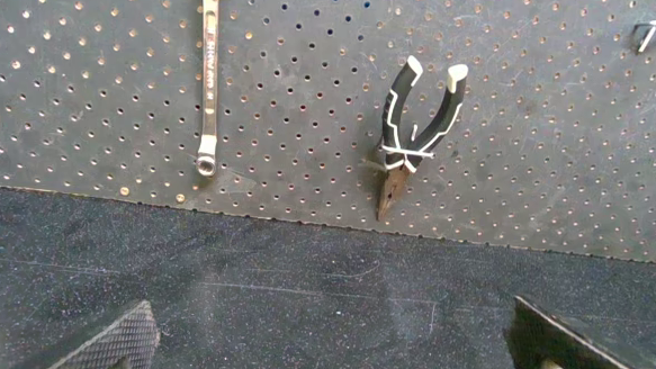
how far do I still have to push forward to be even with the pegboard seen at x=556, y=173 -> About 27.6 cm
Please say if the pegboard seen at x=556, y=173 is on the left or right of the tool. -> Right
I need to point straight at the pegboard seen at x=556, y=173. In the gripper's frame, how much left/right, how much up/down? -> Right: 21.9 cm / down: 7.8 cm
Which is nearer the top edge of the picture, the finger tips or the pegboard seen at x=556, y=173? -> The pegboard seen at x=556, y=173
